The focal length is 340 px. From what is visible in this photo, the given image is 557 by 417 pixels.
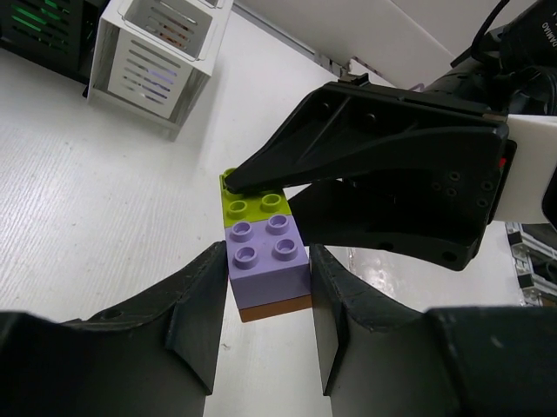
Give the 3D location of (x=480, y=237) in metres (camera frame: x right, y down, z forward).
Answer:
(0.105, 0.013, 0.178)

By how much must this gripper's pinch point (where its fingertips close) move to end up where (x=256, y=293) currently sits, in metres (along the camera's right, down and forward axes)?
(-0.004, 0.016, -0.011)

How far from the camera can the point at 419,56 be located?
0.758 metres

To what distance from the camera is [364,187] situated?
0.693ft

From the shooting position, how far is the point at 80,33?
0.336 m

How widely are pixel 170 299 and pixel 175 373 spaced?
1.9cm

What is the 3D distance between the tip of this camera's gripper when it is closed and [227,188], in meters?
0.043

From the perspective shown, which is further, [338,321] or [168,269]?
[168,269]

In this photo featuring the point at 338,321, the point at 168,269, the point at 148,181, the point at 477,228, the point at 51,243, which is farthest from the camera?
the point at 148,181

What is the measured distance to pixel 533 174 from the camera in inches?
6.19

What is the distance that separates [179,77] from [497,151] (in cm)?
32.2

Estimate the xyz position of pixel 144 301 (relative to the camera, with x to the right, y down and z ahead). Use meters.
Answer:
(-0.034, 0.022, 0.085)

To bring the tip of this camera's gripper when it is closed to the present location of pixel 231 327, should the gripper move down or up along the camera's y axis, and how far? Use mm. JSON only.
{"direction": "down", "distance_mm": 115}

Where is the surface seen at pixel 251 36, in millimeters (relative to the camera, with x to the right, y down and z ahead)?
(-53, -322, 614)

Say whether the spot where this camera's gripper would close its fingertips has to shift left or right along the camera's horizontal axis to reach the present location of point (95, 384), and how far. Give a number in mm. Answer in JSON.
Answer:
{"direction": "left", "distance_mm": 21}

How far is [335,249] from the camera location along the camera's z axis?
52.4 centimetres

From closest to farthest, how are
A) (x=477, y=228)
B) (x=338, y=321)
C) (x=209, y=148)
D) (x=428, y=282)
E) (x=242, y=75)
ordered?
(x=338, y=321)
(x=477, y=228)
(x=209, y=148)
(x=242, y=75)
(x=428, y=282)

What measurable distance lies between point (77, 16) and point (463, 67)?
1.121ft

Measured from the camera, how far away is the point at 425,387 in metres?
0.036

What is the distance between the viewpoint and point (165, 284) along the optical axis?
98 mm

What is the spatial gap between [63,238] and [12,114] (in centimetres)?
14.6

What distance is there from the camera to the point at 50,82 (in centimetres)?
38.7

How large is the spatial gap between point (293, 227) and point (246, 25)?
586 millimetres

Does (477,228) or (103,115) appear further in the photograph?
(103,115)

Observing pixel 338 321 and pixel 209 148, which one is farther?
pixel 209 148

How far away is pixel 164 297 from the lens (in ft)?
0.286

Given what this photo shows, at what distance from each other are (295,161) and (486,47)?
16.5 cm
